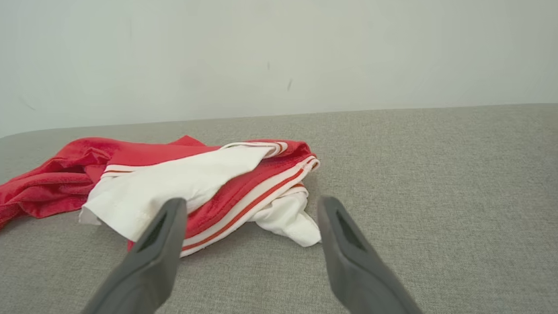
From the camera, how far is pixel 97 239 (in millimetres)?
259

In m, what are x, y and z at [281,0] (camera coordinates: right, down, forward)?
(0.004, -0.237, 0.511)

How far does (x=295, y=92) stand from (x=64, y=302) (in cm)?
45.9

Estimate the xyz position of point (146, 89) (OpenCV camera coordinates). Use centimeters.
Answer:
(-24.9, -12.6, 61.6)

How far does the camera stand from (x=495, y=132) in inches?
13.55

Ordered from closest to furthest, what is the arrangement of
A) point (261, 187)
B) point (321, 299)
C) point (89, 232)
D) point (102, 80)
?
point (321, 299), point (261, 187), point (89, 232), point (102, 80)

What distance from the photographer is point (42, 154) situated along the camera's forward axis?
1.425 ft

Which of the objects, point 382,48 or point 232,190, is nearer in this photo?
point 232,190

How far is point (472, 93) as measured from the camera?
1.768 ft

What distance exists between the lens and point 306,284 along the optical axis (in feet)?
0.67

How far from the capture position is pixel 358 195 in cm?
26.7

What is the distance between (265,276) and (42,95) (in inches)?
26.91

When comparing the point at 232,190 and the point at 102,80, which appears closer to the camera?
the point at 232,190

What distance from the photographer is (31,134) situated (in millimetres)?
530

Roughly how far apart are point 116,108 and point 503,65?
0.67 metres

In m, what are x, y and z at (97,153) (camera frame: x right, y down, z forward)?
(-0.170, -0.003, 0.303)

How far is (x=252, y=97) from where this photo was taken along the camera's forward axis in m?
0.60

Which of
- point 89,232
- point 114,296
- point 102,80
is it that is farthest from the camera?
point 102,80

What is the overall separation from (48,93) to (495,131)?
76.3 centimetres

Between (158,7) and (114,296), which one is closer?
(114,296)

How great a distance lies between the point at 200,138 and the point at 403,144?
230 mm

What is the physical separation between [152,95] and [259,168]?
461mm

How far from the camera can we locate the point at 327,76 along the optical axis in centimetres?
56.0
